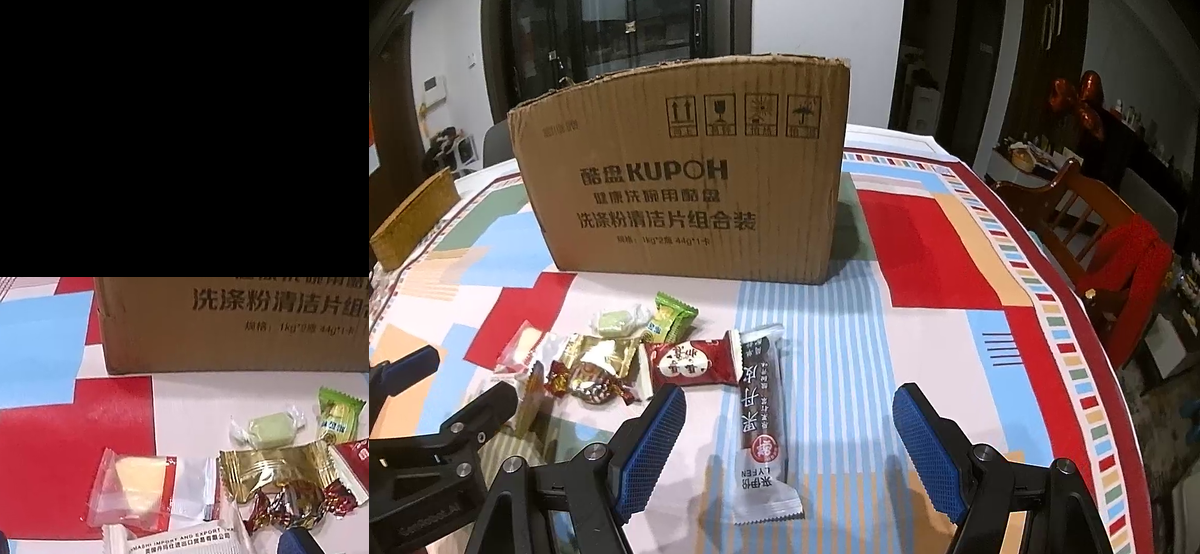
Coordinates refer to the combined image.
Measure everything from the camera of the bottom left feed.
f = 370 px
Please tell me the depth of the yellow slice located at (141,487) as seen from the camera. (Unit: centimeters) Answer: 16.7 centimeters.
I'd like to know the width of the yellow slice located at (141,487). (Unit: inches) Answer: Roughly 0.8 inches.
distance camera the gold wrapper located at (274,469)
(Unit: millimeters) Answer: That's 168 millimeters.
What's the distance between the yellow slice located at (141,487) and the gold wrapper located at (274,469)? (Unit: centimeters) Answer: The distance is about 6.3 centimeters.
